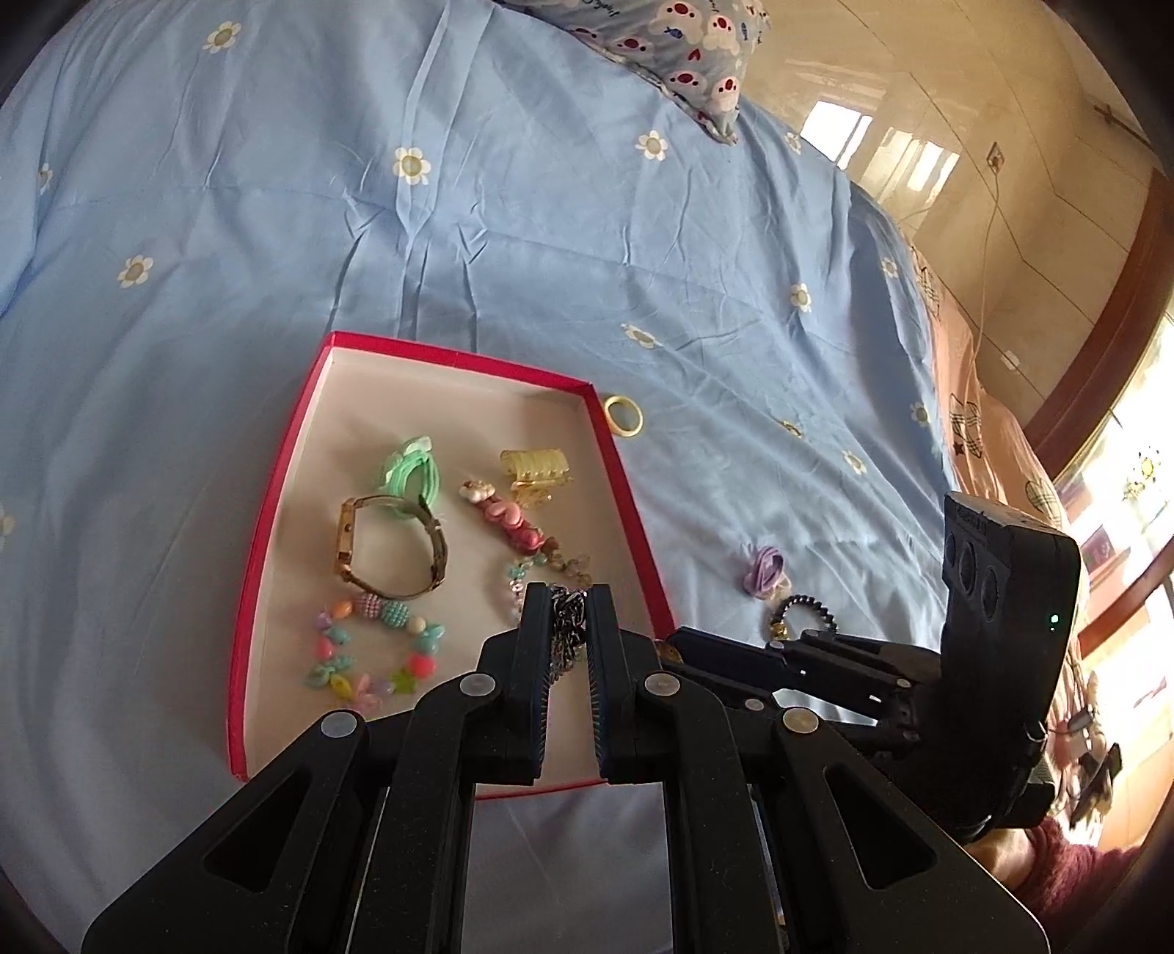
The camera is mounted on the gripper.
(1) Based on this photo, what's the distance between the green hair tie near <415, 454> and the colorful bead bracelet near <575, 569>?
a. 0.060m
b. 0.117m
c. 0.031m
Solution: b.
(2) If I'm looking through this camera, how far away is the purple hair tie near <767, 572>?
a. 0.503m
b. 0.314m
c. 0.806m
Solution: b.
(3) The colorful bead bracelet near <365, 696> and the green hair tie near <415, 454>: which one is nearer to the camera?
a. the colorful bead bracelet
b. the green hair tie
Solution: a.
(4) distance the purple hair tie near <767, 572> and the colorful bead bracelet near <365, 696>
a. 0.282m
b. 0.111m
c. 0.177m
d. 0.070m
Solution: a.
